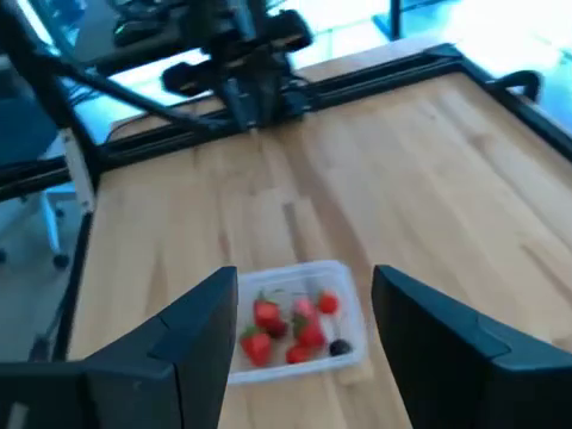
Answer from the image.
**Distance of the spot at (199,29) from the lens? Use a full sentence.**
The spot at (199,29) sits 422mm from the camera.

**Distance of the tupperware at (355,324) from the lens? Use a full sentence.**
The tupperware at (355,324) sits 447mm from the camera.

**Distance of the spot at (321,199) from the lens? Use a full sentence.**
The spot at (321,199) sits 608mm from the camera.

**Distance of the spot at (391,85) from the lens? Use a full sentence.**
The spot at (391,85) sits 784mm from the camera.

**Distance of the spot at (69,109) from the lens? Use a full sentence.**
The spot at (69,109) sits 647mm from the camera.

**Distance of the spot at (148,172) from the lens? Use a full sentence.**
The spot at (148,172) sits 732mm from the camera.

